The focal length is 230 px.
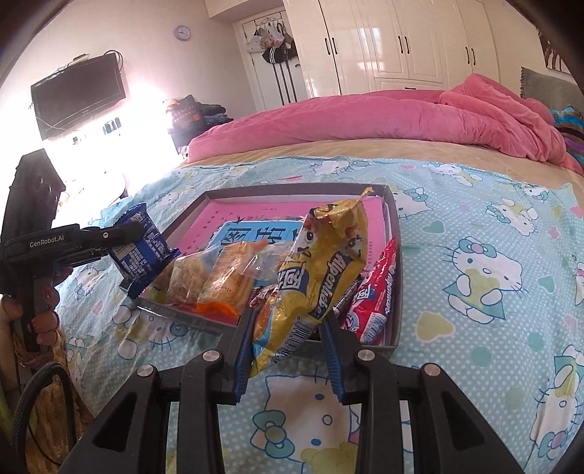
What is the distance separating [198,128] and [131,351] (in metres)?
2.08

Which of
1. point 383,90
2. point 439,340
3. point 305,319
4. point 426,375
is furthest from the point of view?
point 383,90

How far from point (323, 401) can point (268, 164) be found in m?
0.46

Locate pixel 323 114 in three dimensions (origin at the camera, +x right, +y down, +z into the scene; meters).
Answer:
(0.098, -0.407, 0.552)

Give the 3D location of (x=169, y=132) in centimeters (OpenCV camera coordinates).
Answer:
(-103.9, -106.9, 153.2)

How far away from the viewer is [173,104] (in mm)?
1478

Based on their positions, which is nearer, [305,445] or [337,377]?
[337,377]

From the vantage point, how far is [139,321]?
222mm

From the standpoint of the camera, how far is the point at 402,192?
0.30 meters

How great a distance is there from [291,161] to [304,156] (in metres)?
0.04

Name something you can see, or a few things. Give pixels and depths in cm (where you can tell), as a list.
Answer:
- red Alpenliebe pack (376, 292): 16.0 cm
- shallow grey tray (396, 233)
- yellow Alpenliebe bag (321, 270): 10.5 cm

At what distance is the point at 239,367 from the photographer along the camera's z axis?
0.08m

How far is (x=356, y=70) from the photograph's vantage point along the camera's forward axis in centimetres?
174.4

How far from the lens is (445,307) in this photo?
0.533 ft

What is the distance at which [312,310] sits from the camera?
10.3 centimetres

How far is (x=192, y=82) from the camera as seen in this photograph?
1.70 meters

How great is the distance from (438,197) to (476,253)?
11.9cm
